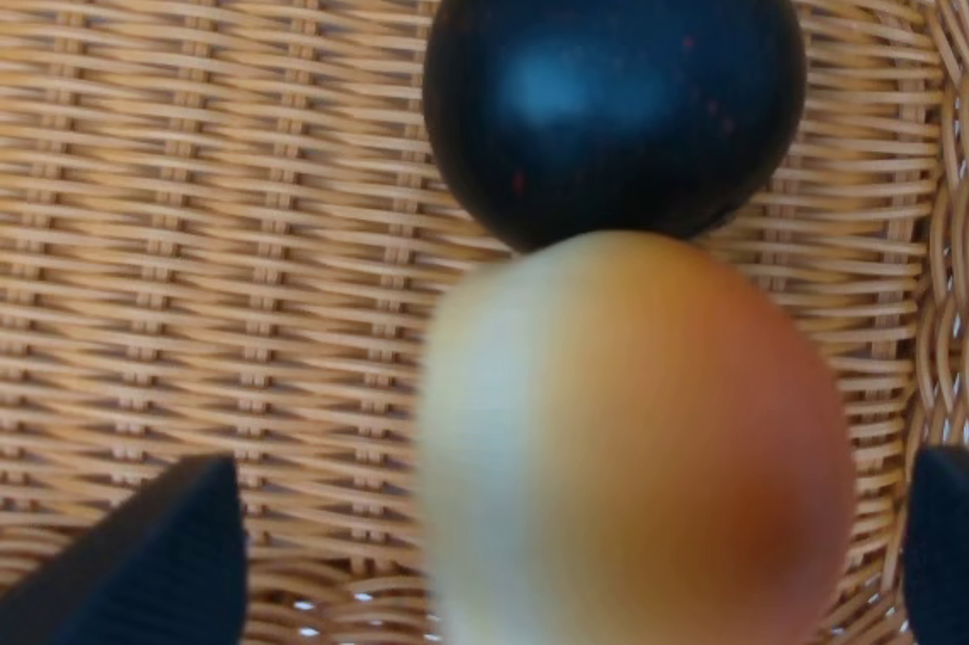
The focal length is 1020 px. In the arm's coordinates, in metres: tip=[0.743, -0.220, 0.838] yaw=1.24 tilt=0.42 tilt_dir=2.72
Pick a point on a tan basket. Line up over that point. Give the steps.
Tan basket: at (172, 169)
Where the gripper would land: (545, 401)
Error right in the picture ≈ -0.076 m
Error up in the picture ≈ 0.048 m
Picture right, in the arm's axes = (cos(yaw), sin(yaw)) = (cos(1.24), sin(1.24)) = (0.325, 0.946)
Picture up, in the arm's axes = (-sin(yaw), cos(yaw)) = (-0.946, 0.325)
Move = error right · picture right + error up · picture up = -0.076 · (0.325, 0.946) + 0.048 · (-0.946, 0.325) = (-0.070, -0.056) m
Target = tip + move = (0.743, -0.220) + (-0.070, -0.056) = (0.673, -0.276) m
Distance to move = √((-0.070)² + (-0.056)²) = 0.090 m
Lined up already (within 0.02 m)? 0.090 ≥ 0.02, so no
